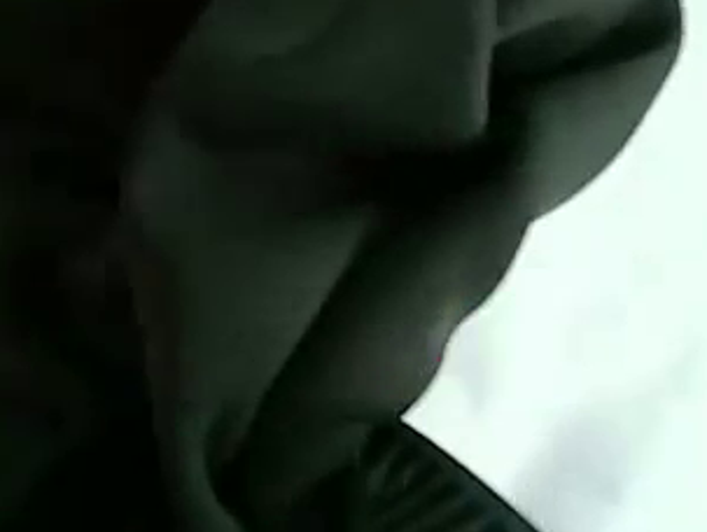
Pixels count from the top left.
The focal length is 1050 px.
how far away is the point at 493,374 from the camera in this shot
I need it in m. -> 0.360
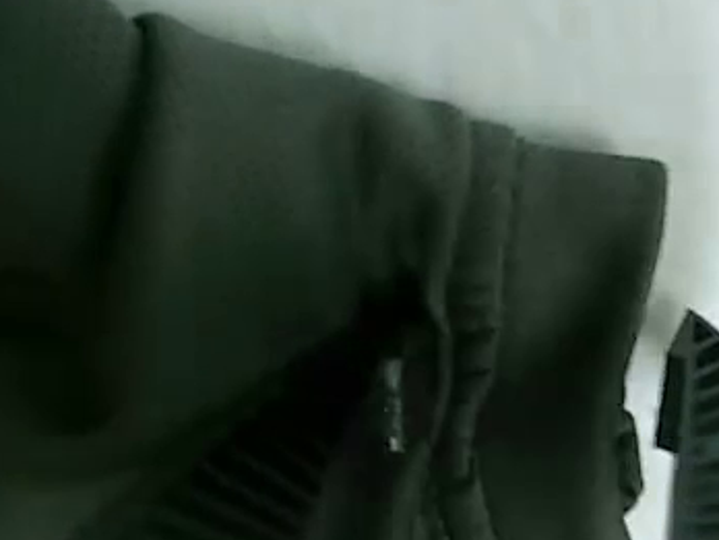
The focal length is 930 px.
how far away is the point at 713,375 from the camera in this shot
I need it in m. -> 0.106
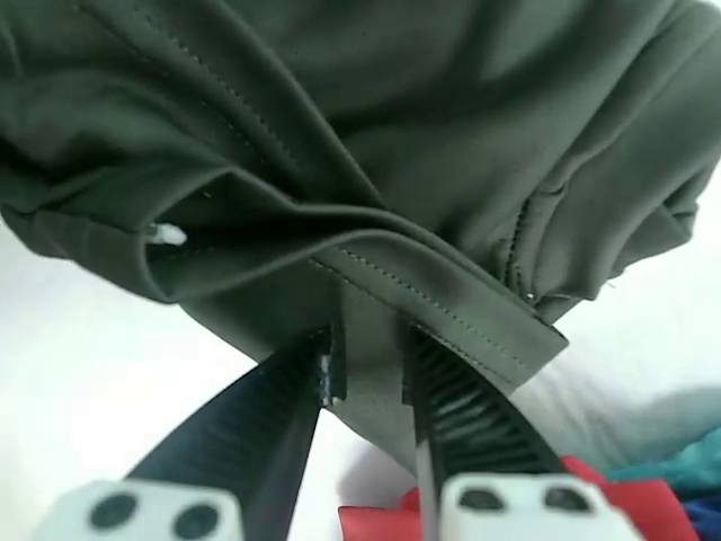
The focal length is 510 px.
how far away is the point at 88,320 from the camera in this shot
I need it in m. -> 0.149
